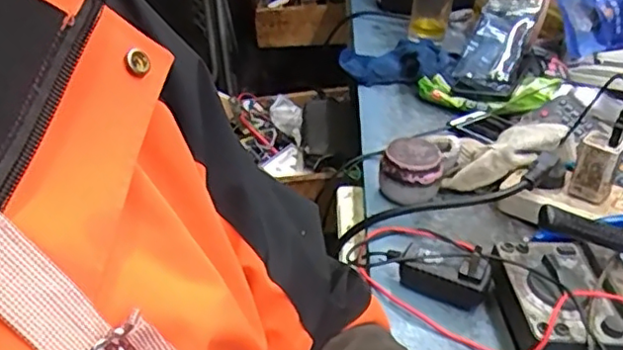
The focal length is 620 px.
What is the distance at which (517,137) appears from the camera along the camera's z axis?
668 millimetres

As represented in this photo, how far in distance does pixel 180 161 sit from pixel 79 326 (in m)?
0.097

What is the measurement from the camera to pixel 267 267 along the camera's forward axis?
0.300 m

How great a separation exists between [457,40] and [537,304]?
2.432 feet

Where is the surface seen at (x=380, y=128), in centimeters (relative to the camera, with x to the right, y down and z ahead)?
(8.6, -5.9, 77.8)

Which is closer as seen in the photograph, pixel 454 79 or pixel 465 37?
pixel 454 79

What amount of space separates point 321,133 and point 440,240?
1.290ft

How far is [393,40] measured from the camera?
1.060 m

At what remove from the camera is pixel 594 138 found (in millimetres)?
585

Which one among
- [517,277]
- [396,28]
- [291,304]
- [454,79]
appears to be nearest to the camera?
[291,304]

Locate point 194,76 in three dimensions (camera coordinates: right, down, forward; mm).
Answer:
(-54, -45, 287)

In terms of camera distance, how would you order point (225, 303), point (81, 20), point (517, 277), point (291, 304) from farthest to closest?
point (517, 277) > point (291, 304) > point (225, 303) > point (81, 20)

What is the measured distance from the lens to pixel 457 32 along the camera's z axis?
112.6 centimetres

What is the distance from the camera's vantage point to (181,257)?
0.797ft

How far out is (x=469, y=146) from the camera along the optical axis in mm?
683

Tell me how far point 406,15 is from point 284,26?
1.745 feet

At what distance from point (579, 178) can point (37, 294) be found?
0.534m

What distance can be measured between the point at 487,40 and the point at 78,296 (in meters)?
0.844

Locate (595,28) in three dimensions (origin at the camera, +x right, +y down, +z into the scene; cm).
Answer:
(46.3, -23.9, 101.5)

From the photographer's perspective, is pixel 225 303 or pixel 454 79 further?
pixel 454 79

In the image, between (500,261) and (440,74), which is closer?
(500,261)

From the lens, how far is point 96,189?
0.692 ft

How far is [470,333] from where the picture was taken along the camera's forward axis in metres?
0.502
